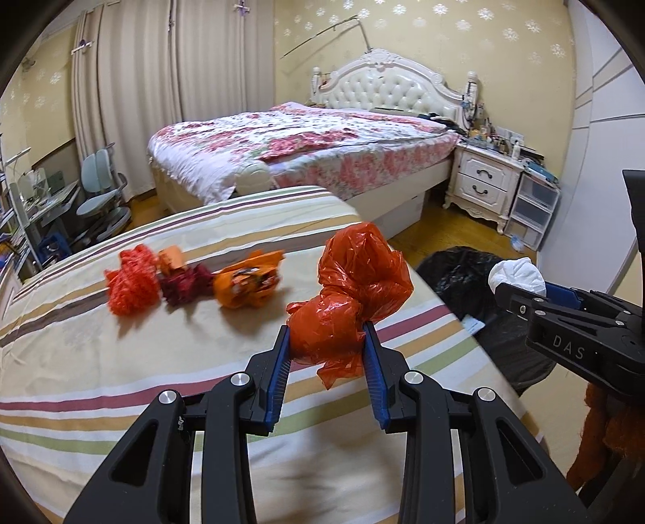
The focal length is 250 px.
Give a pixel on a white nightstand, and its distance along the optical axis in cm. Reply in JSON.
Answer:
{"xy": [484, 177], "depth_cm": 138.8}

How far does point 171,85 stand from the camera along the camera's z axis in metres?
1.611

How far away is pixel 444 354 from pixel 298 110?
242.1 centimetres

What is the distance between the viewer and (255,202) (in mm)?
369

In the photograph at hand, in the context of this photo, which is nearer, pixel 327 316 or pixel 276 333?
pixel 327 316

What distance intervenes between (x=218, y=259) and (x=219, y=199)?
1.243 ft

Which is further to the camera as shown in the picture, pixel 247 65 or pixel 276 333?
pixel 247 65

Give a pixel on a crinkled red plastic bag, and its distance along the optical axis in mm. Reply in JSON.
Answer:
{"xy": [355, 298], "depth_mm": 112}

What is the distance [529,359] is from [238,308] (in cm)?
40.5

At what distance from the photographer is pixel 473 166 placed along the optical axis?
141.0 cm

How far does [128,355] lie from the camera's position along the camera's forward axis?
154mm

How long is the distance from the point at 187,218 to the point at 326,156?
51.0cm

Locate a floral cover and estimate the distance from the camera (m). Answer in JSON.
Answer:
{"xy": [302, 141], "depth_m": 0.704}

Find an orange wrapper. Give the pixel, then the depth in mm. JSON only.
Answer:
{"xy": [248, 282], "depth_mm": 178}

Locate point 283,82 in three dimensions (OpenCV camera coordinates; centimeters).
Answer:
(-55.8, -249.2, 252.6)

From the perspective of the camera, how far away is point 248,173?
20.04 inches

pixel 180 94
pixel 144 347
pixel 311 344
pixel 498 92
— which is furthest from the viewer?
pixel 180 94

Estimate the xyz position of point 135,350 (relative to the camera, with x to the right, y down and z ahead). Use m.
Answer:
(-0.165, 0.069, 0.159)

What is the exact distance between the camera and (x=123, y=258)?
0.184m

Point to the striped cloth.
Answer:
[121,403]

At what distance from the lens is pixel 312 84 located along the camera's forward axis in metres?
2.337

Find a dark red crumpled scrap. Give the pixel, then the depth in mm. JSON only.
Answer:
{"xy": [186, 284], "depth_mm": 198}

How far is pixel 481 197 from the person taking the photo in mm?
1469
